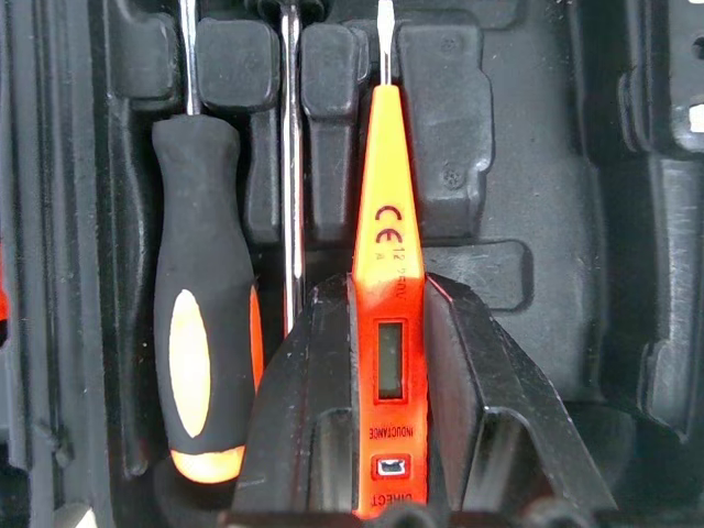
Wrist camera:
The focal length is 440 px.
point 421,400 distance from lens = 93 mm
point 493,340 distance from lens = 71 mm
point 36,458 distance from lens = 94 mm
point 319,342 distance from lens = 70 mm
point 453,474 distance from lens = 71 mm
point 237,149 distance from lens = 100 mm
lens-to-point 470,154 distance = 97 mm
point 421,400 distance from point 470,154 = 55 mm
